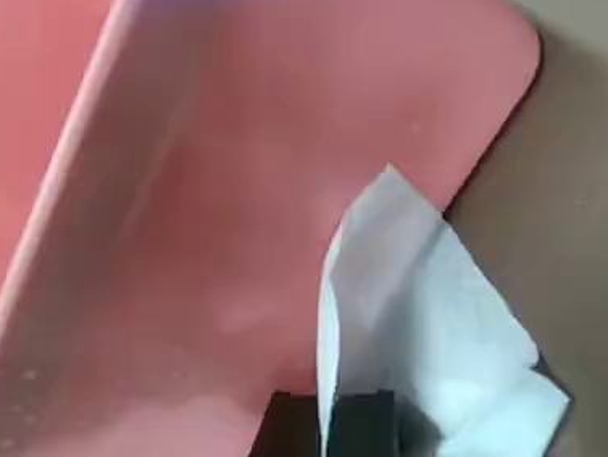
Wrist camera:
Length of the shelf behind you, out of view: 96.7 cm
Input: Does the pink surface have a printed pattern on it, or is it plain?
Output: The pink surface is plain, with no printed pattern.
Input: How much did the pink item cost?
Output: I can't tell from the photo how much the pink item cost.
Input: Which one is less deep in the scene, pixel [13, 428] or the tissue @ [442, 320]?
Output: The nearer one is pixel [13, 428].
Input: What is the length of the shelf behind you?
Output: The shelf behind you is 96.7 cm long.
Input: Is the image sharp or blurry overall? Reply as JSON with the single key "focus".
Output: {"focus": "blurry"}
